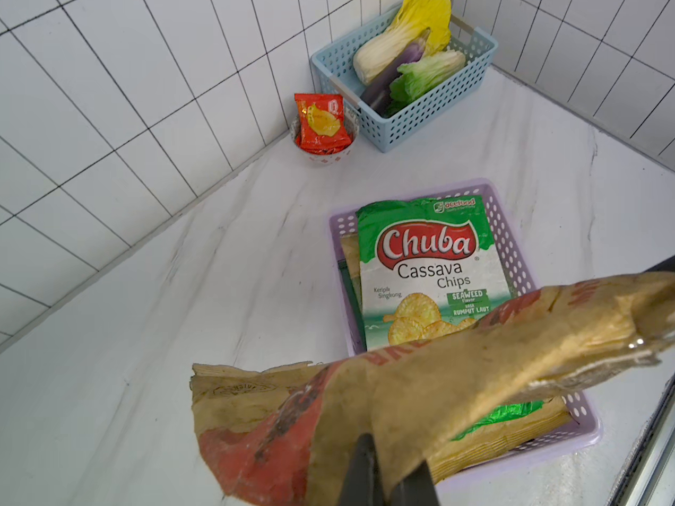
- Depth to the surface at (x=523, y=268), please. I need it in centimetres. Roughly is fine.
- Approximately 45 cm.
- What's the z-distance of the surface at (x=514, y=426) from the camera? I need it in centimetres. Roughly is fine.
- Approximately 38 cm.
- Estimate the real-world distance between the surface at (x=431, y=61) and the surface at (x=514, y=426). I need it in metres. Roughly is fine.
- Approximately 0.54 m.
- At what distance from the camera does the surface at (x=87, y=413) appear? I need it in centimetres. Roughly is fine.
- Approximately 49 cm.
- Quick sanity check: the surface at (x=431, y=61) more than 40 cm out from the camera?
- Yes.
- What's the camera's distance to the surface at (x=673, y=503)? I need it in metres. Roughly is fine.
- Approximately 0.40 m.
